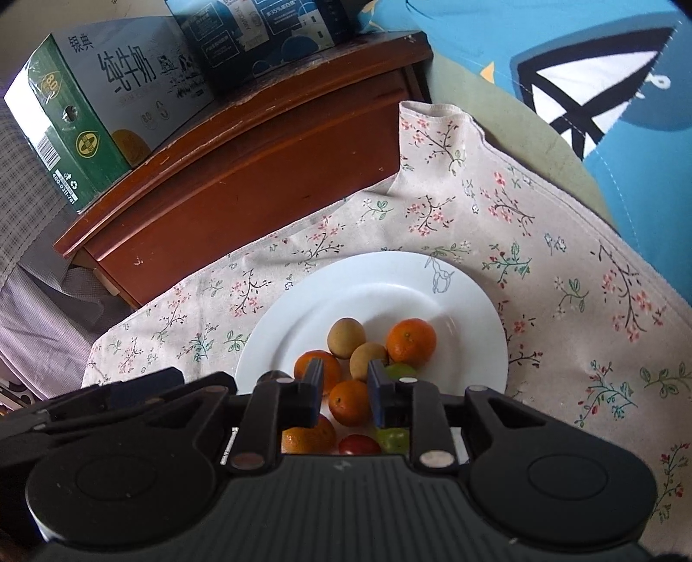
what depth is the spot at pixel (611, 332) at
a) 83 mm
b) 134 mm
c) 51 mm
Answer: b
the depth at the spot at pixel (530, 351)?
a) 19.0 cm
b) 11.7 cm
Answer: a
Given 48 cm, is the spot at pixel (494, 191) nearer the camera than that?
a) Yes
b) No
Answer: a
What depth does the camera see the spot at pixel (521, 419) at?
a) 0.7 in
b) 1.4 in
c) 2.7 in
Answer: c
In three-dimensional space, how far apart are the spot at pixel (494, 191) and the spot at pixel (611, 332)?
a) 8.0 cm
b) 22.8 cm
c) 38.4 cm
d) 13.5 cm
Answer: d
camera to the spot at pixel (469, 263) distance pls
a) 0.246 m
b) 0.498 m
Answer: a
